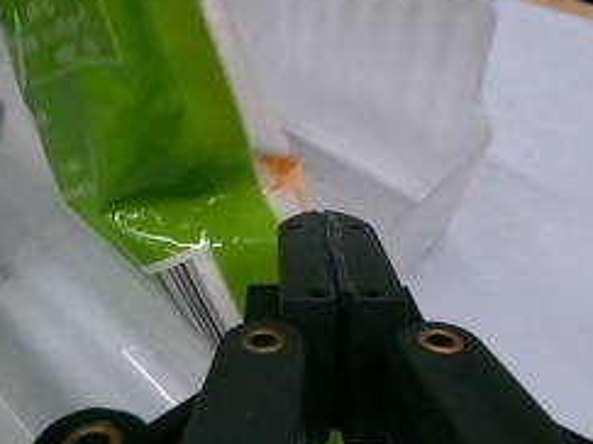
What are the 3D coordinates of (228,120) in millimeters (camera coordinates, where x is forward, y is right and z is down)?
(115, -15, -22)

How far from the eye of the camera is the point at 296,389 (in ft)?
0.206

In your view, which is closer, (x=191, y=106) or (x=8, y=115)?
(x=191, y=106)

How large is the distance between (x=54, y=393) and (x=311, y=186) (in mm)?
138

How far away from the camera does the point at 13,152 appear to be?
0.634ft

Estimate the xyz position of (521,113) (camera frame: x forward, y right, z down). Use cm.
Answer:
(28.9, 12.0, -5.8)

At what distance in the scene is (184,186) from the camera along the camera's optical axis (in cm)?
12.5

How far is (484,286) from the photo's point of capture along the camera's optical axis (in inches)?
8.36

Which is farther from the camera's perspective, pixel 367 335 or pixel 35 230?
pixel 35 230

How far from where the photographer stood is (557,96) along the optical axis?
0.300m

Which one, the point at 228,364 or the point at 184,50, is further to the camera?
the point at 184,50

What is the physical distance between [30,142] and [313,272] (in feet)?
0.508

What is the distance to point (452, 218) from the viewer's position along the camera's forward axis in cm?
23.0

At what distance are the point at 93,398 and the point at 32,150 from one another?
96 mm

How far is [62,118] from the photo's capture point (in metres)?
0.124

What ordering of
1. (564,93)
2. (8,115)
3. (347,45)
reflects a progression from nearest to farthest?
(8,115)
(347,45)
(564,93)

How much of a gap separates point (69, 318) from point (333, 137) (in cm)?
14.6

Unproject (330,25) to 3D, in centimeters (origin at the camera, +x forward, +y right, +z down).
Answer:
(23.0, 1.4, -8.4)

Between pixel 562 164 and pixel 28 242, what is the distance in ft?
0.812

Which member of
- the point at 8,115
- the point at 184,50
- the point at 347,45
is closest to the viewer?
the point at 184,50

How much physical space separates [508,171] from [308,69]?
107 millimetres

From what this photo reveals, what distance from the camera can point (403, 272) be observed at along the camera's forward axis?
21.3 cm

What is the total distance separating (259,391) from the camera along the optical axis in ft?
0.204
